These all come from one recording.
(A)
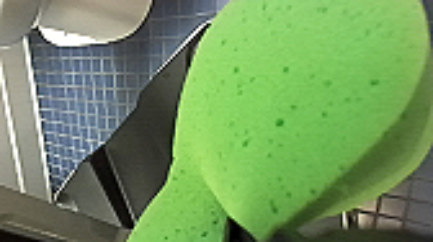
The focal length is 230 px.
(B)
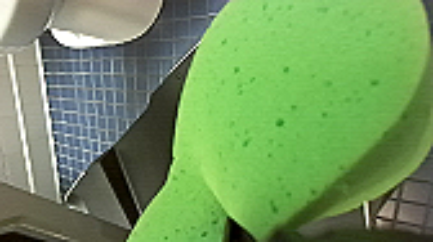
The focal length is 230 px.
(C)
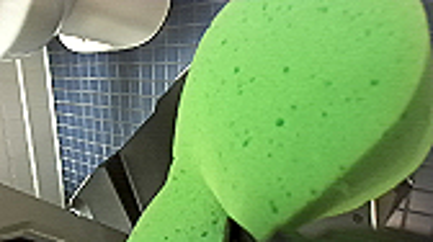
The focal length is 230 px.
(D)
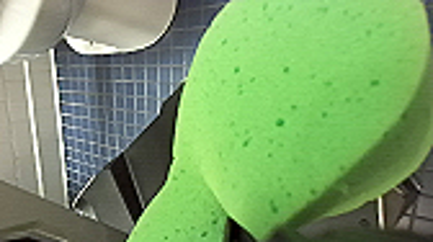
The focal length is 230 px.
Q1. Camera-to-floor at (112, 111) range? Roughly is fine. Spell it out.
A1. Eight hundred forty-five millimetres.

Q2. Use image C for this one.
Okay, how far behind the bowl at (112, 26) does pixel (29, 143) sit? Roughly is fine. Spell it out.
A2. Three hundred seventy-nine millimetres.

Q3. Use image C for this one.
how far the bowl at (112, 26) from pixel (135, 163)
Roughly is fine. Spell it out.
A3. Three hundred sixty millimetres.

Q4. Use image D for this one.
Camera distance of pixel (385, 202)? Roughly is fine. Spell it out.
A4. Two hundred forty-five millimetres.

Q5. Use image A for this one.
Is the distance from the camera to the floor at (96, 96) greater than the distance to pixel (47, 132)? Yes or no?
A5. No.

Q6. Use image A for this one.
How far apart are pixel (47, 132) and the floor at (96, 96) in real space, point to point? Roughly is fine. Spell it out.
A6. Three hundred eighty-six millimetres.

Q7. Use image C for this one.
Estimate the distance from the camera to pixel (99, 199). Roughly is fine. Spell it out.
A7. Five hundred two millimetres.

